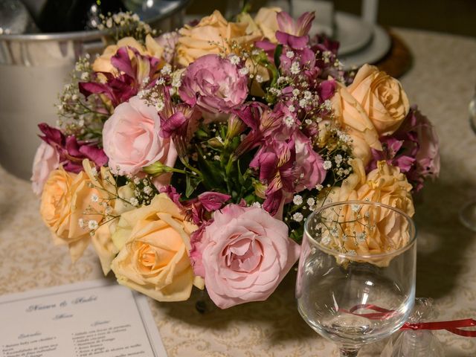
* **length (the bouquet of flowers):** 12.6 inches.
* **farther from camera (the white plate @ column 368, row 50 vs the bouquet of flowers):** The white plate.
* **the pink rose @ column 245, row 255 width estimate:** 3.1 inches.
